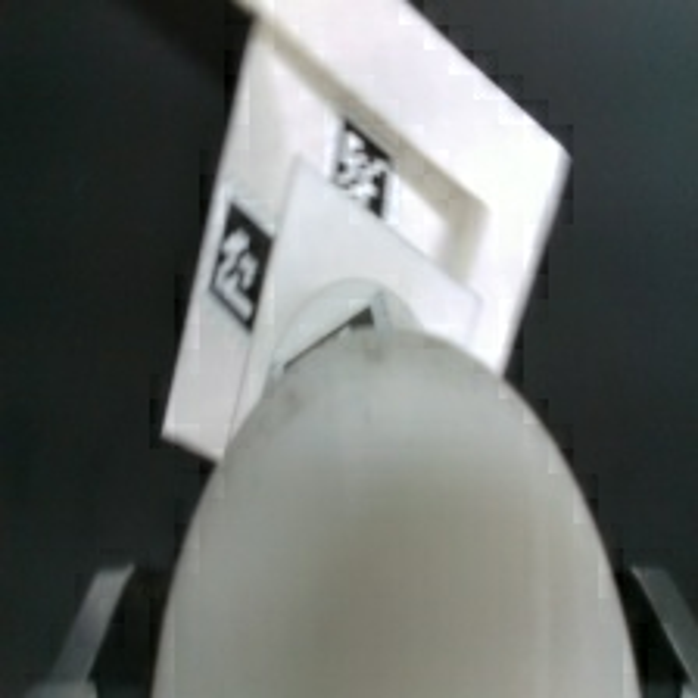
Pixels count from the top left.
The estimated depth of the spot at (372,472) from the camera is 6.6 cm.
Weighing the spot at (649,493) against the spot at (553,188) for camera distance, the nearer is the spot at (553,188).
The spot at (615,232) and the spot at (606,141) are 2.1 cm apart.
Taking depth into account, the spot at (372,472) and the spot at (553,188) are 12.2 cm apart.
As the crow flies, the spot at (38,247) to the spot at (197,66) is 7.1 cm.
